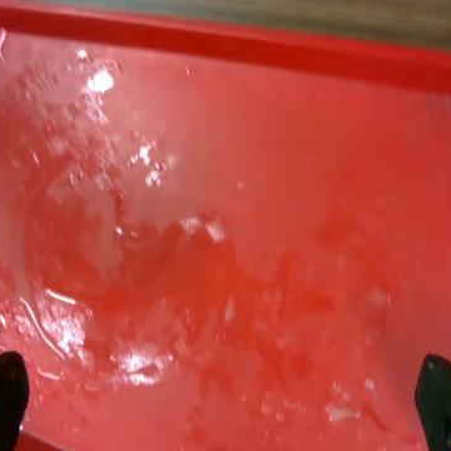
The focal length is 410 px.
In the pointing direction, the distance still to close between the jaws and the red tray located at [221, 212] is 0.140 metres.
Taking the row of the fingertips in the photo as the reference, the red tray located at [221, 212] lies above it.
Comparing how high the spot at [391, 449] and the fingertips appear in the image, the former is lower.
